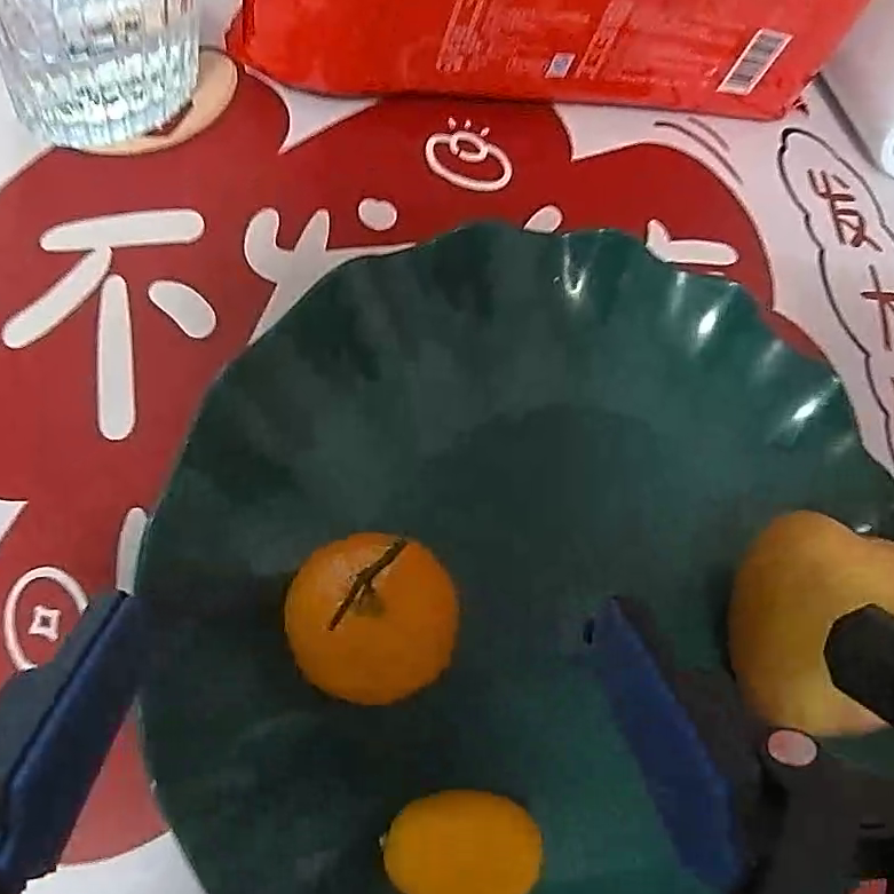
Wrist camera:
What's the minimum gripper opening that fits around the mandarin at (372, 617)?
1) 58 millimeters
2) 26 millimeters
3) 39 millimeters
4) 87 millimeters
3
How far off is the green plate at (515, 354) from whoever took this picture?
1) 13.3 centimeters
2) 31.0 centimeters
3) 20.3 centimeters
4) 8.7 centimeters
3
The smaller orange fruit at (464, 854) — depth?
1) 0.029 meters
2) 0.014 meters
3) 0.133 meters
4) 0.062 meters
3
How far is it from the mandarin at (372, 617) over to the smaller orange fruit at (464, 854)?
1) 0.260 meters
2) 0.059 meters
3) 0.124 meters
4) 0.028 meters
2
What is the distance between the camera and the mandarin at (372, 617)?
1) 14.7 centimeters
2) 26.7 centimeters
1
